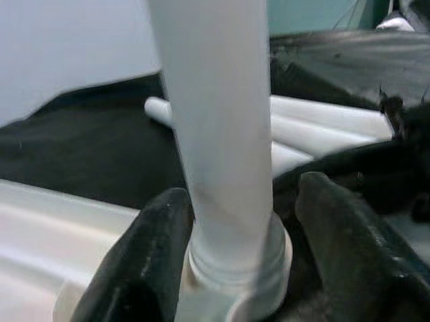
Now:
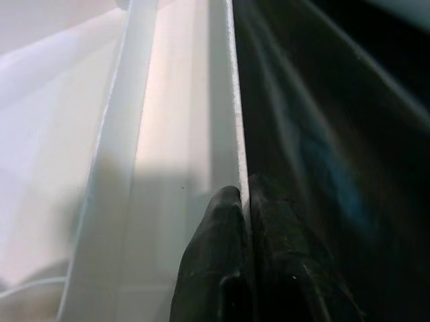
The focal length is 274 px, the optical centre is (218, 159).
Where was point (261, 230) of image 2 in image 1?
on the gripper
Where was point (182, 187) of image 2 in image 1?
out of view
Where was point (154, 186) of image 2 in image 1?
out of view
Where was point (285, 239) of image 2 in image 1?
on the gripper
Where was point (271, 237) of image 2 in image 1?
on the gripper
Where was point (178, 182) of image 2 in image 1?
out of view
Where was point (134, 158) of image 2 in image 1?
out of view
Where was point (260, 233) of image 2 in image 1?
on the gripper
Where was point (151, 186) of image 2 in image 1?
out of view
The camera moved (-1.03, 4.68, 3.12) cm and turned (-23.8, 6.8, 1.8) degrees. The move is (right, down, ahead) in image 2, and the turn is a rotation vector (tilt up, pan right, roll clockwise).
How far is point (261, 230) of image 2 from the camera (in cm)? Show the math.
In image 1: it moves with the camera, so can't triangulate
Depth ≈ 6.8 cm
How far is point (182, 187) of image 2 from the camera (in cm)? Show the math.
In image 1: out of view, so can't triangulate
Depth ≈ 14.9 cm
